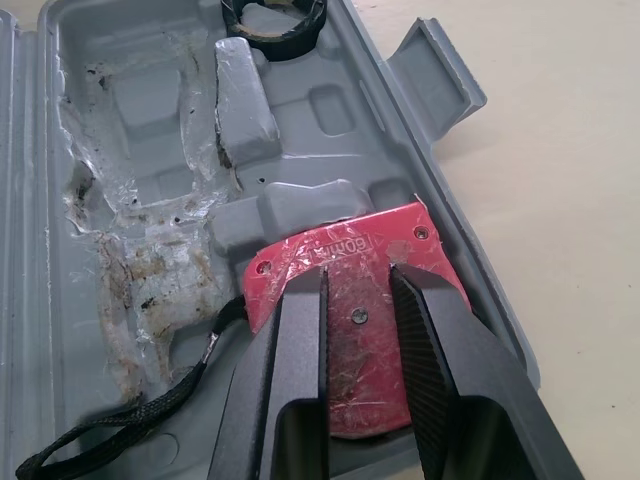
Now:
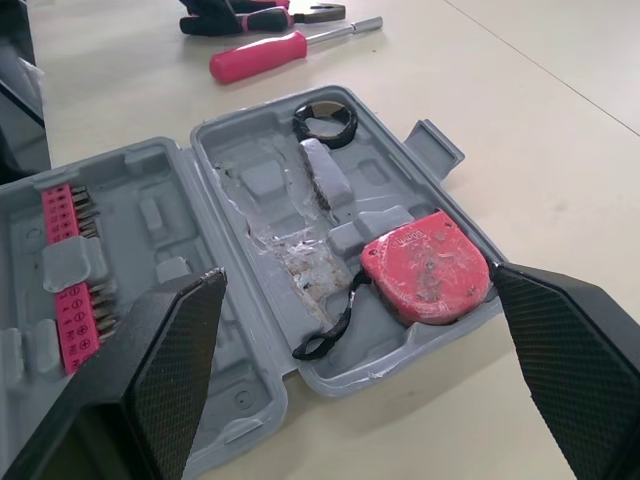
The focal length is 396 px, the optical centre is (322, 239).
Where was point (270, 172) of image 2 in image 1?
[161, 89]
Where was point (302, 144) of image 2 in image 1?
[216, 46]
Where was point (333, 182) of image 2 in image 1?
[245, 120]
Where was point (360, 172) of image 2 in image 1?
[309, 106]
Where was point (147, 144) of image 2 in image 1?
out of view
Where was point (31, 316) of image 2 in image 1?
out of view
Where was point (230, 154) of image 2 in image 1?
[120, 51]
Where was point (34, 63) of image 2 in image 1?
out of view
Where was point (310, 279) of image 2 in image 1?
[158, 292]
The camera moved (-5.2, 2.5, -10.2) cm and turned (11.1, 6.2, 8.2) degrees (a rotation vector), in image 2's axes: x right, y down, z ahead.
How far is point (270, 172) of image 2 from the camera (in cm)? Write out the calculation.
In image 1: (161, 89)
Lens distortion: small
Without the rotation = (161, 89) rotated by (-11.1, -6.2, -8.2) degrees = (103, 193)
Shift in x = 103 − 270 = -167 px
Pixels from centre = 103 − 322 = -219 px
Depth = (focal length × move right − pixels from centre × move ahead) / shift = (396 × (-5.2) − (-219) × (-10.2)) / (-167) = (-2059.2 − 2233.8) / (-167) = -4293 / (-167) = 25.7 cm
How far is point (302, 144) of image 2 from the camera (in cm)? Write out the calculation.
In image 1: (216, 46)
Lens distortion: small
Without the rotation = (216, 46) rotated by (-11.1, -6.2, -8.2) degrees = (157, 147)
Shift in x = 157 − 302 = -145 px
Pixels from centre = 157 − 322 = -165 px
Depth = (focal length × move right − pixels from centre × move ahead) / shift = (396 × (-5.2) − (-165) × (-10.2)) / (-145) = (-2059.2 − 1683) / (-145) = -3742.2 / (-145) = 25.8 cm
